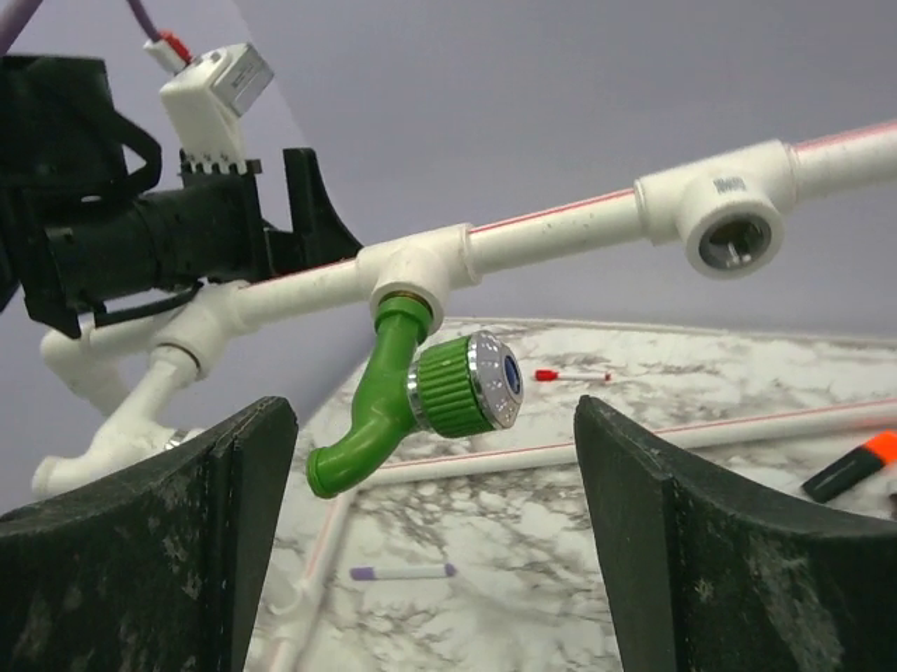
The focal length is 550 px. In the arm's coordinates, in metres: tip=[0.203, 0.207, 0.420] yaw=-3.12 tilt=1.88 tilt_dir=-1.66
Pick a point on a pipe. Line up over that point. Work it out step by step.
Pipe: pixel (384, 420)
Going straight down, the gripper lands: below the image
Error right in the image ~ -0.033 m
Error up in the image ~ 0.047 m
Image right, in the arm's axes = (cos(yaw), sin(yaw)) = (cos(-3.12), sin(-3.12)) = (-1.000, -0.022)
Image up, in the arm's axes = (-sin(yaw), cos(yaw)) = (0.022, -1.000)
Move = error right * image right + error up * image up = -0.033 * (-1.000, -0.022) + 0.047 * (0.022, -1.000) = (0.034, -0.046) m
New position = tip + move = (0.203, 0.207) + (0.034, -0.046) = (0.237, 0.161) m
Distance to move = sqrt(0.034**2 + (-0.046)**2) = 0.057 m
Lined up before moving (within 0.02 m)? 0.057 >= 0.02, so no
